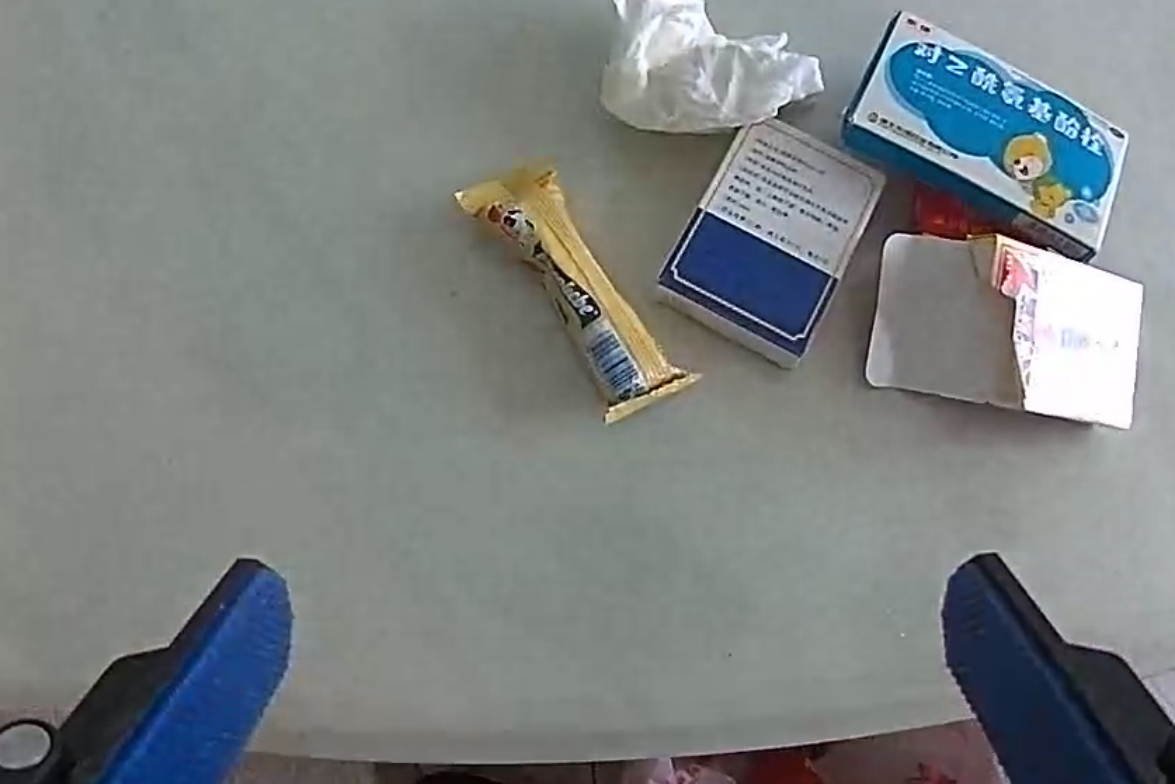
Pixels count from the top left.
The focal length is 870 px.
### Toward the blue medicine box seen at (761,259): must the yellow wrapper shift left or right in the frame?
right

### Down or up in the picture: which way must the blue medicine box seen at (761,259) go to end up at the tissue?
up

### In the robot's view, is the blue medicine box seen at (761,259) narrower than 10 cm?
yes

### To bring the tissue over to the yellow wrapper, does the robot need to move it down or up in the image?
down

